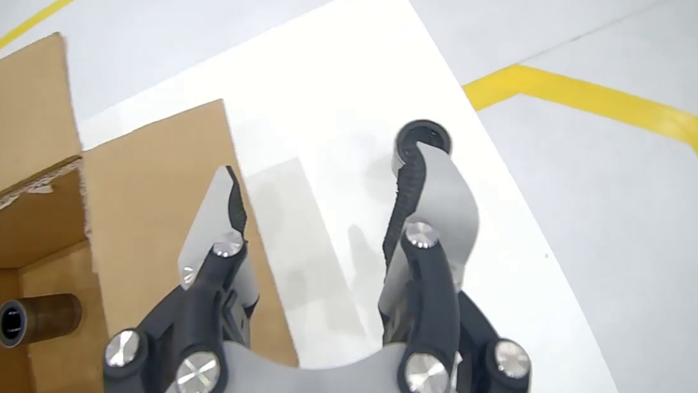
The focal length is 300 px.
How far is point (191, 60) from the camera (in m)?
1.269
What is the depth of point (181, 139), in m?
0.218
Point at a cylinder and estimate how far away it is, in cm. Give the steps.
Position in the image: (39, 319)
Edge pixels: (34, 297), (42, 341)
Size in pixels = √((42 − 34)² + (341 − 297)²) = 45 px
Physical size ≈ 4.9 cm
Distance from the camera = focal length × physical size / size in pixels = 300 × 4.9 / 45 = 32.7 cm
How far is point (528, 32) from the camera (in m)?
0.973
